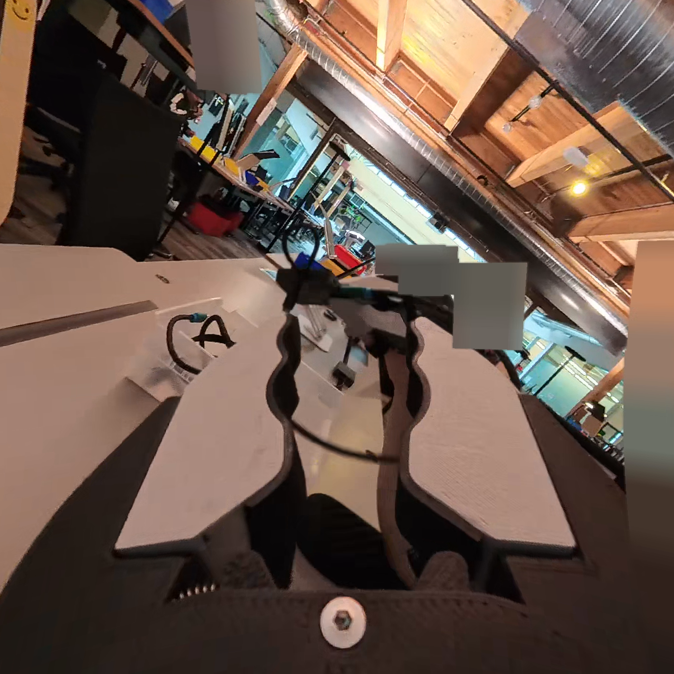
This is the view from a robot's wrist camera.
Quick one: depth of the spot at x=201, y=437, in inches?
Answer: About 3.3 in.
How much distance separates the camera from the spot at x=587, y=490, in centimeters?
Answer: About 6.8 cm from the camera.
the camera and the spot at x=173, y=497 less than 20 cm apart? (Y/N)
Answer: Y
